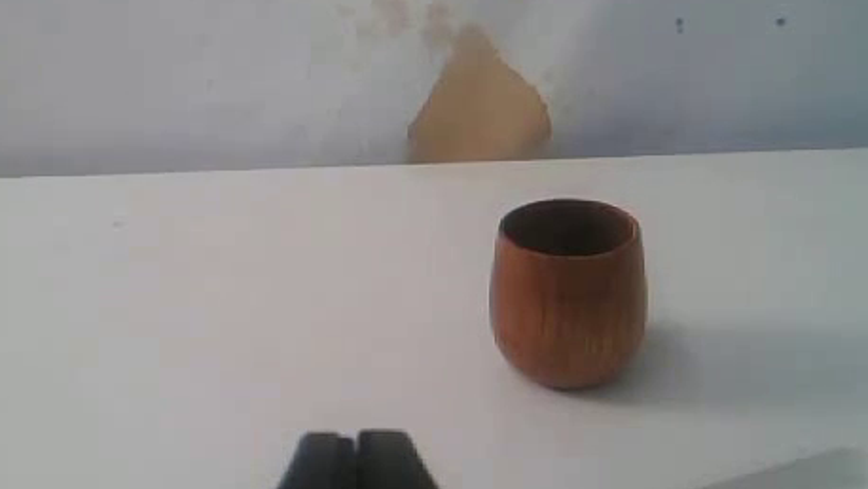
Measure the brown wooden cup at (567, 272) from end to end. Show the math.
Real size: about 9.0 cm
Edge pixels: (567, 199), (567, 387)
Size in the image = 387 - 199 = 188 px
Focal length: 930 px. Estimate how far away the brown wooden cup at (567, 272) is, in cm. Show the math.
Distance from the camera = focal length * real size / size in the image = 930 * 9.0 / 188 = 44.5 cm
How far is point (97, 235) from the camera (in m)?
0.627
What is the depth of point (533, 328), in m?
0.429
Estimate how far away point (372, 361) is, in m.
0.484
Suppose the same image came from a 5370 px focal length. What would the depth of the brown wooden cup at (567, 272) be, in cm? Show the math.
Distance from the camera = focal length * real size / size in the image = 5370 * 9.0 / 188 = 257.1 cm
